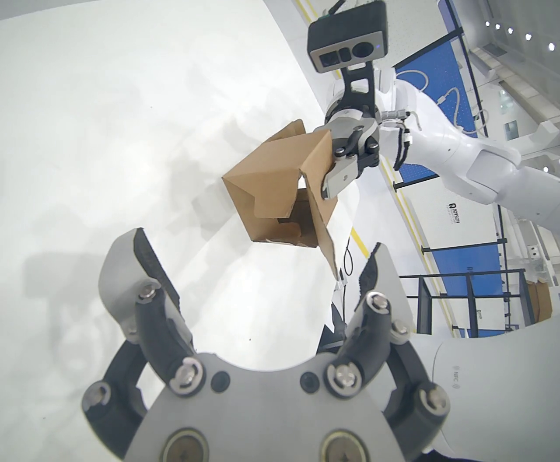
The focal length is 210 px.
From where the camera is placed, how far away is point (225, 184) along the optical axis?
0.645ft

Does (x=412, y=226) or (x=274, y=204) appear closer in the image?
(x=274, y=204)

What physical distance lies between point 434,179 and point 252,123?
3.377 meters

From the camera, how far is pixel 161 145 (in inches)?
9.60

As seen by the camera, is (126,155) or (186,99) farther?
(186,99)

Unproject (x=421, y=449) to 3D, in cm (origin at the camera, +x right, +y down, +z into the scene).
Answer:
(4.2, 5.8, 5.0)

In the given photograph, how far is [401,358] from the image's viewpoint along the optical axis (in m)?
0.074

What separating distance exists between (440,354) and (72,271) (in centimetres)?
57.8

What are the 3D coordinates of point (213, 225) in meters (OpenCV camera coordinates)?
(-0.072, -0.012, 0.278)

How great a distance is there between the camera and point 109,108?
8.17 inches

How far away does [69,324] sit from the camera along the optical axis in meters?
0.162

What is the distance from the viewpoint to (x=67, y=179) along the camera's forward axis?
177mm

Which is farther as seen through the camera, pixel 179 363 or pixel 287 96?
pixel 287 96

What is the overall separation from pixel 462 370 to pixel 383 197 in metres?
2.772

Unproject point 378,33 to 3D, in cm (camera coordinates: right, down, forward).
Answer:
(8.7, -15.8, 15.2)

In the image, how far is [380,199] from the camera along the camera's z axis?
2619mm

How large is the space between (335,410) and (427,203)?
12.410 feet

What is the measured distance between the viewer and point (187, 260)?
246mm

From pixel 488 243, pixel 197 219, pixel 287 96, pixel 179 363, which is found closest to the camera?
pixel 179 363

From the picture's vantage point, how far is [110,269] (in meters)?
0.079

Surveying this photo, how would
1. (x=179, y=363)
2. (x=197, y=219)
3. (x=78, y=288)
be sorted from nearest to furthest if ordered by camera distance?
(x=179, y=363)
(x=78, y=288)
(x=197, y=219)

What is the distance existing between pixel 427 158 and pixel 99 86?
0.450 m
